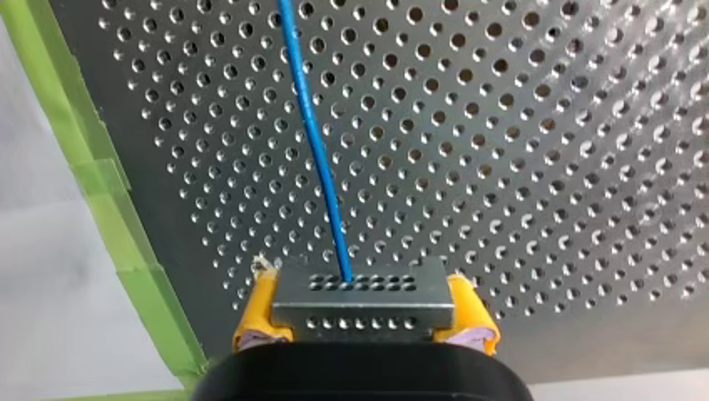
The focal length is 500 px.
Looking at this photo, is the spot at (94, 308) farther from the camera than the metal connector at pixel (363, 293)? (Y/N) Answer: Y
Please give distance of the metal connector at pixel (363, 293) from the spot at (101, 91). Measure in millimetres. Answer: 305 millimetres
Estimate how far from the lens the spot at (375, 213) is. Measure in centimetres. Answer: 34.5 centimetres
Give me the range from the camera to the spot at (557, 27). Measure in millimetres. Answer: 276 millimetres
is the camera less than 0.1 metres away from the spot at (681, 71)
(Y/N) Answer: N
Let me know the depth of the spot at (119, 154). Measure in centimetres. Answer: 36.2 centimetres
